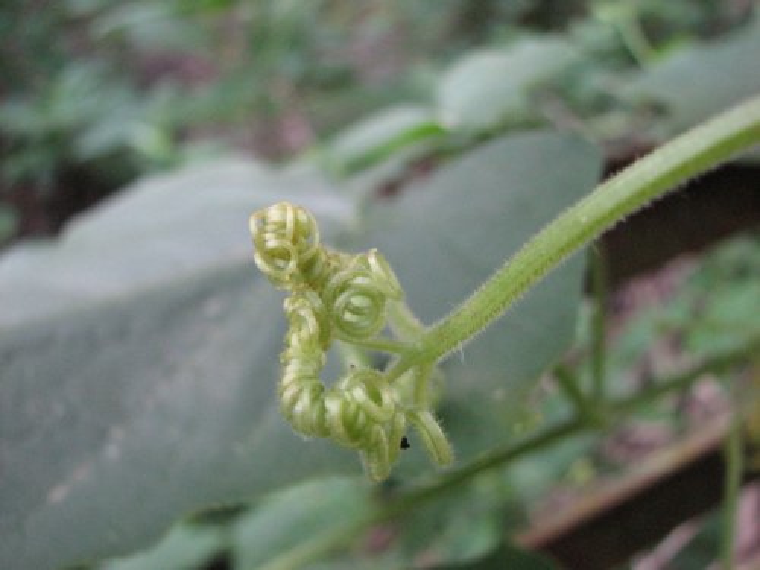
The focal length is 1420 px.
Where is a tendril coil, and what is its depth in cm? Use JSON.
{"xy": [347, 321], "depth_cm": 14.8}
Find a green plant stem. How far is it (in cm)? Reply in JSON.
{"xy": [599, 323], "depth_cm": 23.3}
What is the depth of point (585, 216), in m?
0.153
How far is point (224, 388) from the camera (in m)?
0.195
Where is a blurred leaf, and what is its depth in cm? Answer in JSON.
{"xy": [468, 256], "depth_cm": 20.5}
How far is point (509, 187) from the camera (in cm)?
21.5
